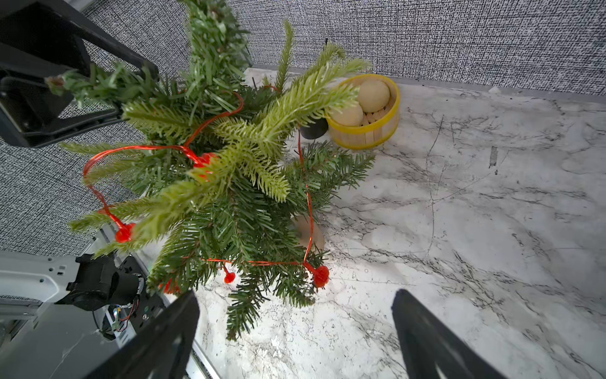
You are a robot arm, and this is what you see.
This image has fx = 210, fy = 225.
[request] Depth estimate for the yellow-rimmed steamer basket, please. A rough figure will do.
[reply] The distance from the camera to the yellow-rimmed steamer basket is 49 cm.
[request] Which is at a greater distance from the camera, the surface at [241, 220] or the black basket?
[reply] I can't find the black basket in this picture.
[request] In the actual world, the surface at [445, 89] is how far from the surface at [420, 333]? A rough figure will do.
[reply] The vector from the surface at [445, 89] to the surface at [420, 333] has a length of 57 cm.
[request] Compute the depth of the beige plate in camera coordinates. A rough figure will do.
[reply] I can't answer that: there isn't a beige plate in the photo.
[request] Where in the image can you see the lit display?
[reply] I don't see a lit display.
